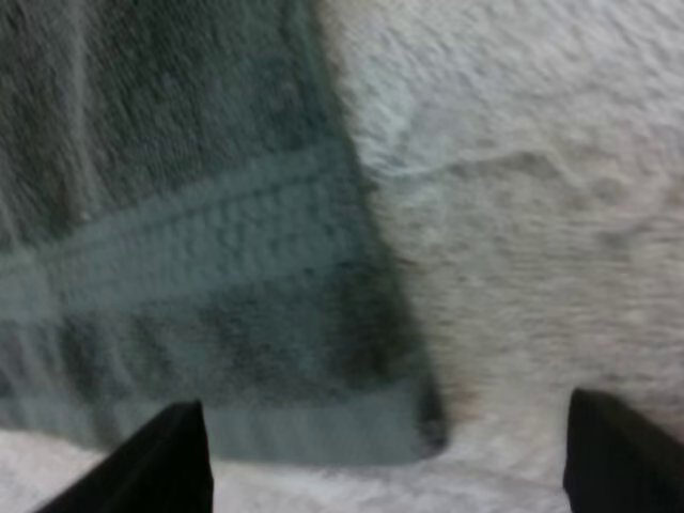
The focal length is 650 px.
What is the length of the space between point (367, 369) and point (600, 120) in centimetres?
7.7

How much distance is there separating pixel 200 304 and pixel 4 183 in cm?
9.9

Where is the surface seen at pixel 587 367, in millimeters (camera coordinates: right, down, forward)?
(43, 18, 117)

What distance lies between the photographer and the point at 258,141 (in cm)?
15.0

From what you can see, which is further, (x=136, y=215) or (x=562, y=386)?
(x=136, y=215)

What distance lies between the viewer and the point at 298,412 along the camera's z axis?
0.173 meters

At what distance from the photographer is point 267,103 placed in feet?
0.475

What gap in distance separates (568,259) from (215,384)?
117 millimetres

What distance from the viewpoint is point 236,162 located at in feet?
0.515

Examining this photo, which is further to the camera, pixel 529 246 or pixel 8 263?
pixel 8 263

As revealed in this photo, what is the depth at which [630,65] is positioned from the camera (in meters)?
0.096

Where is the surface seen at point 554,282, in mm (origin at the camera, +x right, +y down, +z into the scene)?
(36, 3, 114)

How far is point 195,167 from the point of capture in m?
0.166

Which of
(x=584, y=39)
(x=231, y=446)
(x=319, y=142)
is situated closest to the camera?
(x=584, y=39)

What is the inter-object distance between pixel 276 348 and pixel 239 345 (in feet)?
0.046

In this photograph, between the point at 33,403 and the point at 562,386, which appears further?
the point at 33,403

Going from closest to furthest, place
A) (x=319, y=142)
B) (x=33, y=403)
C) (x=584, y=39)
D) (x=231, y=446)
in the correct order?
(x=584, y=39) → (x=319, y=142) → (x=231, y=446) → (x=33, y=403)

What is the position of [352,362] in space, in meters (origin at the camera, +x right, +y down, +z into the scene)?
(0.001, 0.023, 0.154)

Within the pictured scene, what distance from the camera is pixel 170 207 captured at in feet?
0.583

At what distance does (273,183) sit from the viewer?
0.151 m

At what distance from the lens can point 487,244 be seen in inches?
4.71

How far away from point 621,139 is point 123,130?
0.130m

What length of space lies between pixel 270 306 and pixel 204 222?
0.094 feet
